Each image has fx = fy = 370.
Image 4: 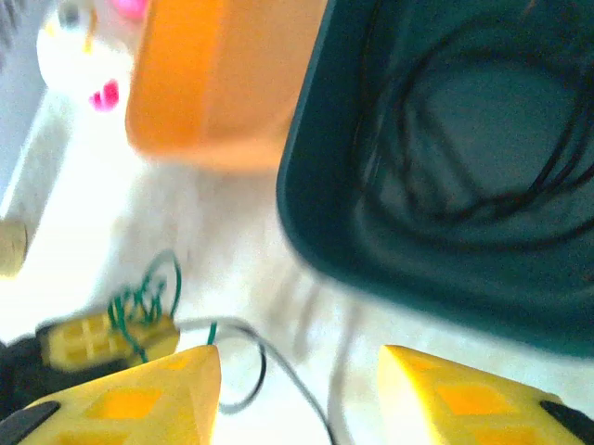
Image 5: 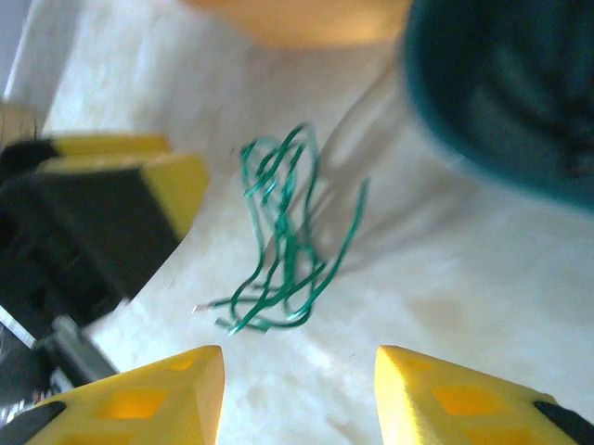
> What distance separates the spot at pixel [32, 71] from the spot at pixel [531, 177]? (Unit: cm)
50.0 cm
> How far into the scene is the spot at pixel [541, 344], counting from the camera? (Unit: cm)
15.3 cm
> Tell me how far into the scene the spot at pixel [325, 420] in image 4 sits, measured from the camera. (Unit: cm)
21.1 cm
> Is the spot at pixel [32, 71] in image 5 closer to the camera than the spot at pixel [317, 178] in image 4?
no
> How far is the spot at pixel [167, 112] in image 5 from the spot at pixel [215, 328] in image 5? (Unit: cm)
17.0 cm
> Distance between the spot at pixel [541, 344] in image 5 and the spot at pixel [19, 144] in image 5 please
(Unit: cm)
26.6 cm
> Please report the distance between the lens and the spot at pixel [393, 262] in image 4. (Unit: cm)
20.6 cm
